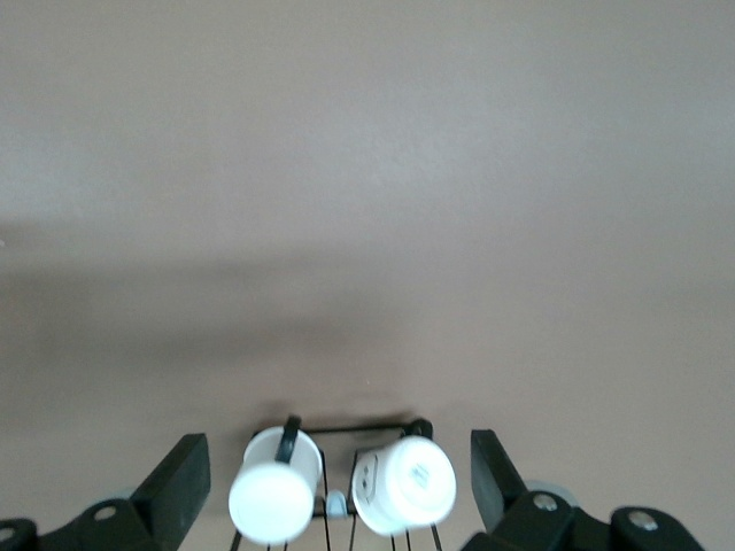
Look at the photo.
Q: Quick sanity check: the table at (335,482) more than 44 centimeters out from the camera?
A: Yes.
